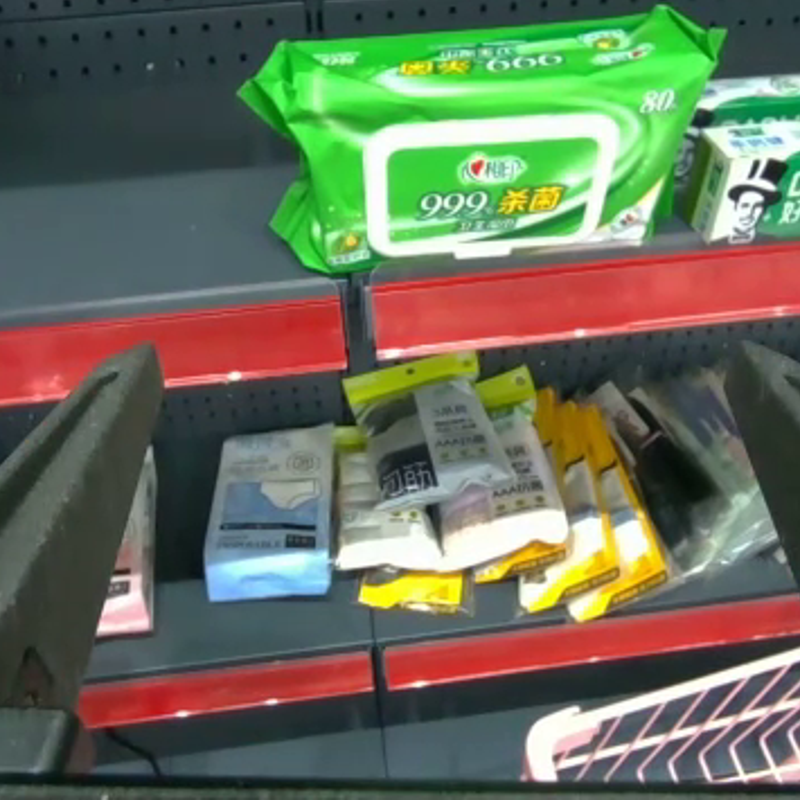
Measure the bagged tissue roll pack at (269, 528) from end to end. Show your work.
True size: about 17.8 cm
Edge pixels: (269, 433), (269, 596)
Size in pixels = 596 - 433 = 163 px
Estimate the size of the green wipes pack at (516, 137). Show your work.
True size: about 18.8 cm
Edge pixels: (302, 158), (686, 122)
Size in pixels = sqrt((686 - 302)^2 + (158 - 122)^2) = 386 px
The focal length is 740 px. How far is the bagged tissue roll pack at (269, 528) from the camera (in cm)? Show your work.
Distance from the camera = focal length * true size / size in pixels = 740 * 17.8 / 163 = 80.8 cm
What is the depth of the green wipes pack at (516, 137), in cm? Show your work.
Distance from the camera = focal length * true size / size in pixels = 740 * 18.8 / 386 = 36.0 cm
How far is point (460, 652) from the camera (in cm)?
78.0
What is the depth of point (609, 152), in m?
0.358
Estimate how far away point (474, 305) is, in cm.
40.6
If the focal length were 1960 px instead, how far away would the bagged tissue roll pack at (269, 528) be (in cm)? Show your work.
Distance from the camera = focal length * true size / size in pixels = 1960 * 17.8 / 163 = 214.0 cm
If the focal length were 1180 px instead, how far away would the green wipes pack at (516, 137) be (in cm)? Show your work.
Distance from the camera = focal length * true size / size in pixels = 1180 * 18.8 / 386 = 57.5 cm
